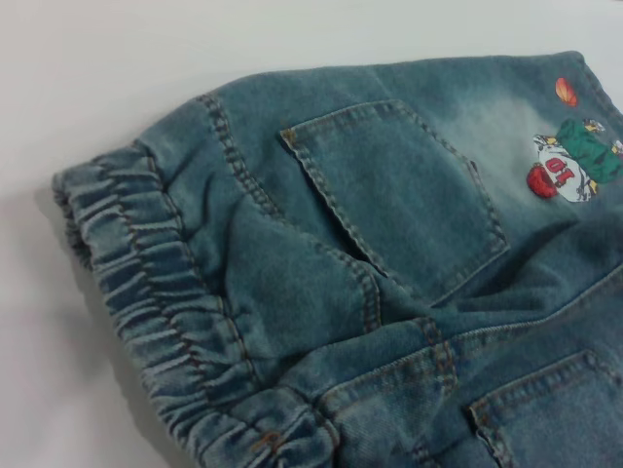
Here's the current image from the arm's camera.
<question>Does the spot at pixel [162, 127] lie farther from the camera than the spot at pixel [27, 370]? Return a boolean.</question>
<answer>true</answer>
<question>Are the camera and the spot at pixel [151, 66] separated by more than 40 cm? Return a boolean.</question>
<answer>false</answer>
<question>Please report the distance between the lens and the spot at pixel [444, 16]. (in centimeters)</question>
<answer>approx. 49.1 cm</answer>
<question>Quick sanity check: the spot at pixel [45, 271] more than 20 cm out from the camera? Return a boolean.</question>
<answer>true</answer>
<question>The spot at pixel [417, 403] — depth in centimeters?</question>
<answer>approx. 26.3 cm</answer>
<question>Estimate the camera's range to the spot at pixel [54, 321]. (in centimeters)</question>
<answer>approx. 24.0 cm</answer>
